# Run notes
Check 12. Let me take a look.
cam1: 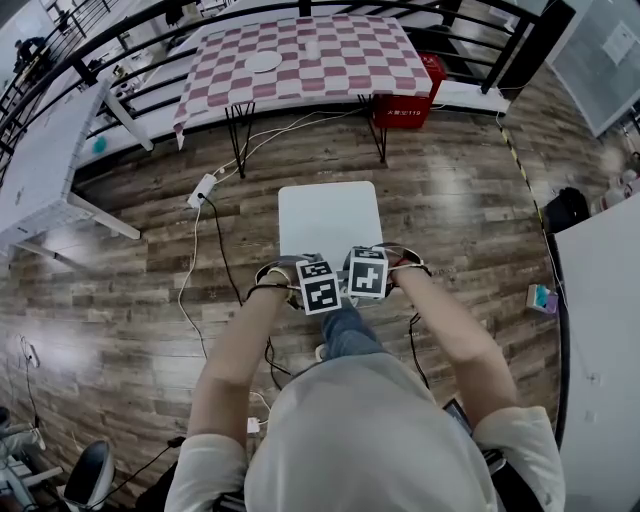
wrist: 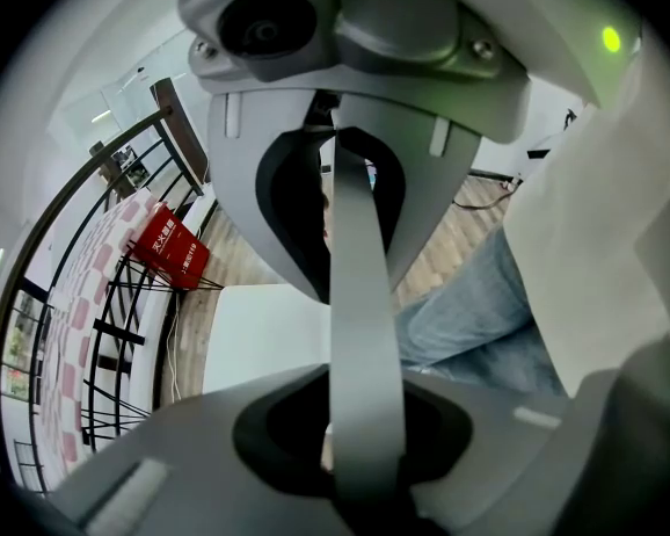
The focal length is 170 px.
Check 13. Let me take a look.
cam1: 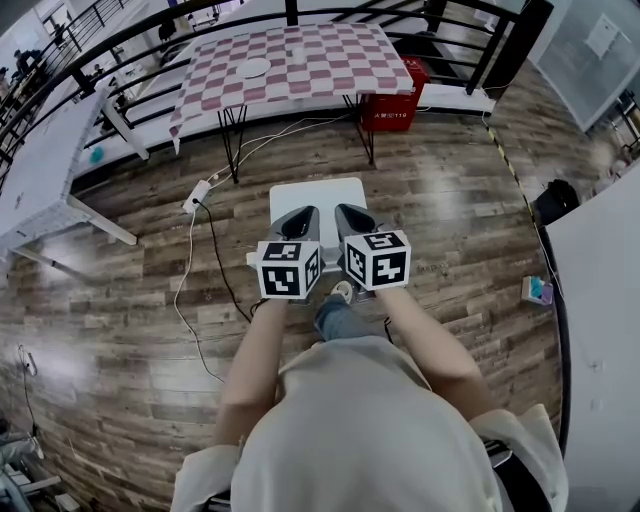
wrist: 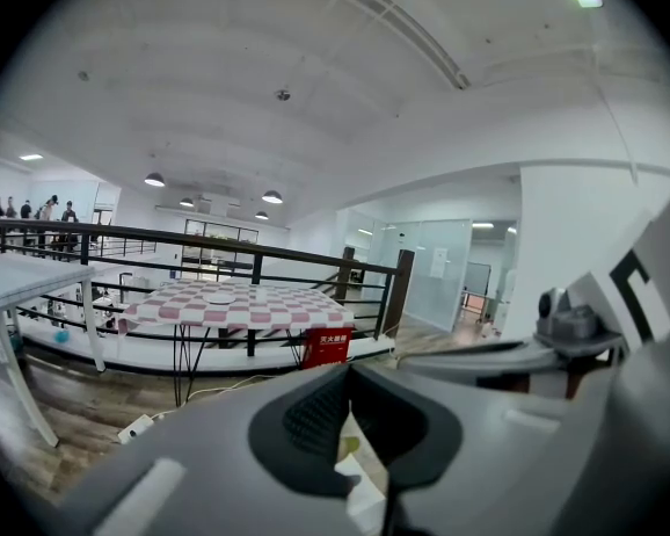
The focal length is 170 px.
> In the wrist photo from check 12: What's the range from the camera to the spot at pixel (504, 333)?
Depth: 20.8 cm.
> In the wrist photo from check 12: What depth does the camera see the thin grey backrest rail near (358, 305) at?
5.9 cm or so.
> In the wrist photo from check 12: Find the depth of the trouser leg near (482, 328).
That's 23.3 cm.
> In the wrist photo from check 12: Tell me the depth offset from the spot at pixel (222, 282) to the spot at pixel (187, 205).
The spot at pixel (187, 205) is 43.7 cm farther back.
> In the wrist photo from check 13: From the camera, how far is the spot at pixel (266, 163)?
Close to 407.3 cm.
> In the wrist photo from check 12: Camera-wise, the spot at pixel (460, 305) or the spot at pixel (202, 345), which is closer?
Closer: the spot at pixel (460, 305)
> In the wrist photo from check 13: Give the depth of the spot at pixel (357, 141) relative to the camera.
310.2 cm, roughly.
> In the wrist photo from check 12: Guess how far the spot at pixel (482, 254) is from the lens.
About 22.8 cm.
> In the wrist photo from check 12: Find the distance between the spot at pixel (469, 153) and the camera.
I'd estimate 4.2 cm.
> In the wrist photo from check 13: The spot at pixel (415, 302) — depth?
Estimated at 367.8 cm.
